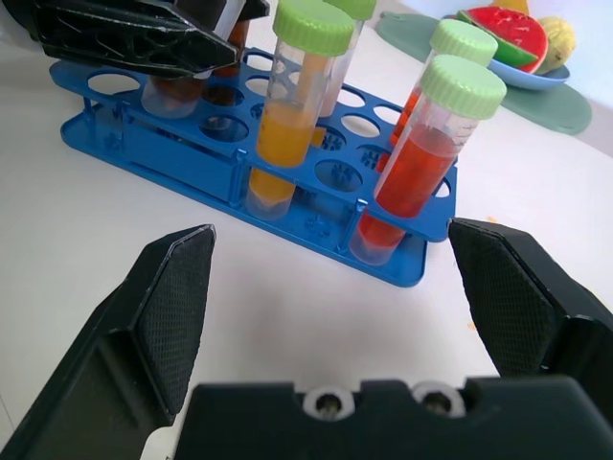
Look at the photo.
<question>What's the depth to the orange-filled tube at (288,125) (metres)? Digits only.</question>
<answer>0.185</answer>
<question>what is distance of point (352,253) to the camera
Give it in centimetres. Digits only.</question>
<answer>22.6</answer>
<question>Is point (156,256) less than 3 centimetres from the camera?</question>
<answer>no</answer>
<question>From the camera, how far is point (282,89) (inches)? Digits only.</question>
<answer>6.9</answer>
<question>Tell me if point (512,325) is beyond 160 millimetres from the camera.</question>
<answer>no</answer>
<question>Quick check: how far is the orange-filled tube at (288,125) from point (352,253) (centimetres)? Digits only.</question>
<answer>8.5</answer>
